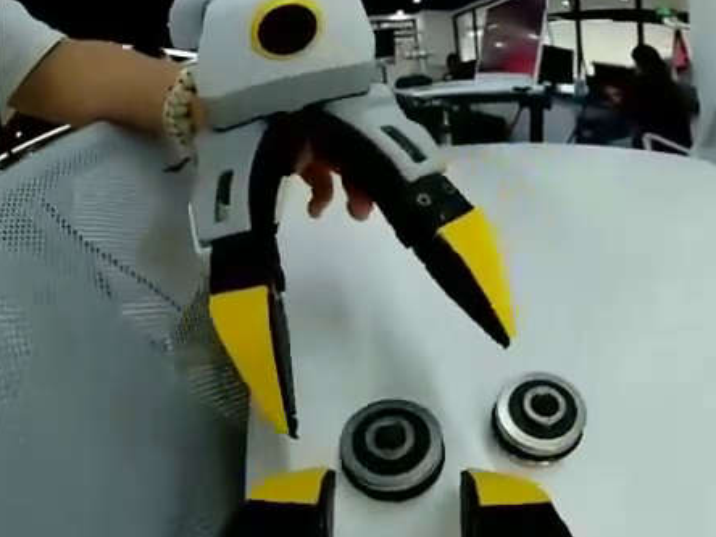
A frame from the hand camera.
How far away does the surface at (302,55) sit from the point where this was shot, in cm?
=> Around 11.2 cm.
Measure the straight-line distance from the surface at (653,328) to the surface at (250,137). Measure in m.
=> Around 0.255 m.
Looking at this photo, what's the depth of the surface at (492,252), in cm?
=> Around 11.5 cm.
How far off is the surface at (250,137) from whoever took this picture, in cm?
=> Around 13.0 cm.
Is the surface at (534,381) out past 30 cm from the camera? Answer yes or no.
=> No.
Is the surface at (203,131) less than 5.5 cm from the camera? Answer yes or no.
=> No.
